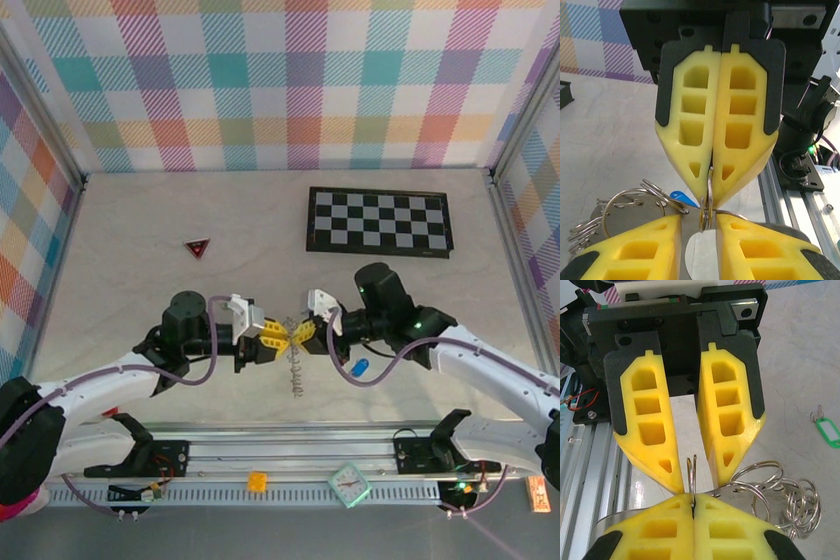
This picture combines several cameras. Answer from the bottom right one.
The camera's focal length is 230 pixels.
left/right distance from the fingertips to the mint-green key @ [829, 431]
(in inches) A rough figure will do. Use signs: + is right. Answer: +7
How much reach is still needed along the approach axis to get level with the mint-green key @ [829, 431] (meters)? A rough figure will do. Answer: 0.20
